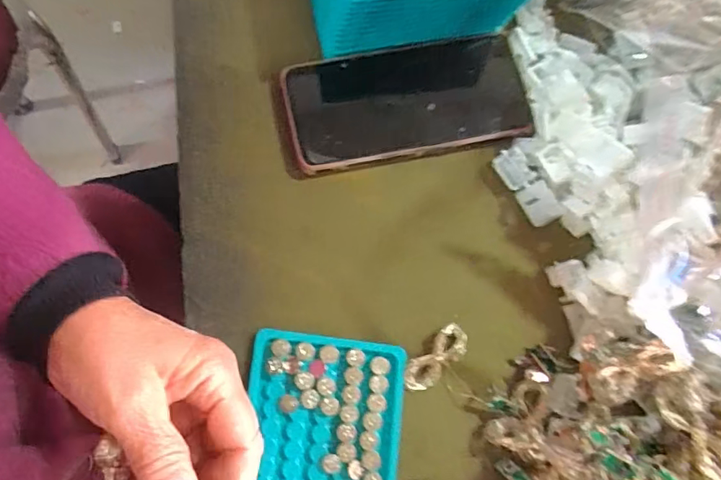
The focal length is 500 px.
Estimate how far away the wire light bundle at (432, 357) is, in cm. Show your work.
Edge pixels: (463, 330), (406, 389)
True size ≈ 5.2 cm
Size in pixels = √((463 − 406)² + (389 − 330)²) = 82 px
Distance from the camera = focal length × true size ÷ size in pixels = 500 × 5.2 ÷ 82 = 31.7 cm
